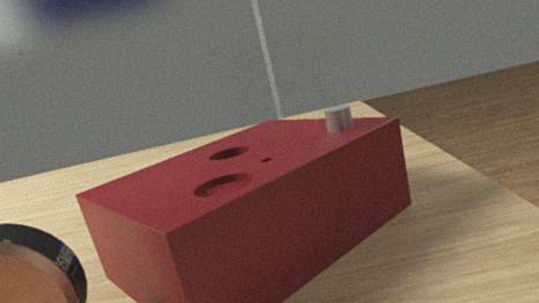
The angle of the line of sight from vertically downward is 76°.
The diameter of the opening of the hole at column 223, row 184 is 4cm.
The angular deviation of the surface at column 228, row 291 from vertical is 0°.
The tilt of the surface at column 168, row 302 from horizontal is 90°.
